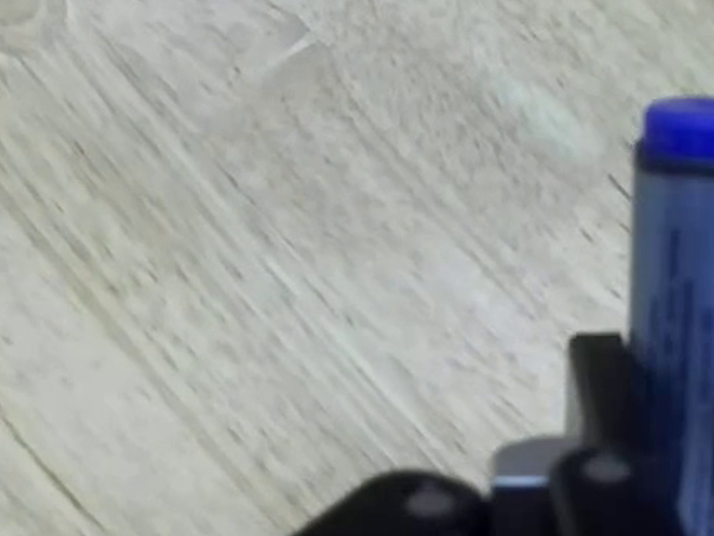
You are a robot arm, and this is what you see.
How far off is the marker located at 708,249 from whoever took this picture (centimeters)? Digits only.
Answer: 14.7
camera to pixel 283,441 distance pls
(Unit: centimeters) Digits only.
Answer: 37.1
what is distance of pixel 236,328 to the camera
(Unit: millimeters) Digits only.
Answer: 380
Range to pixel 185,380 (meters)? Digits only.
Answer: 0.377
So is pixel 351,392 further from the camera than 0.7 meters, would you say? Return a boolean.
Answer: False
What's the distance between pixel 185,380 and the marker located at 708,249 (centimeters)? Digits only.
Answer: 25.1
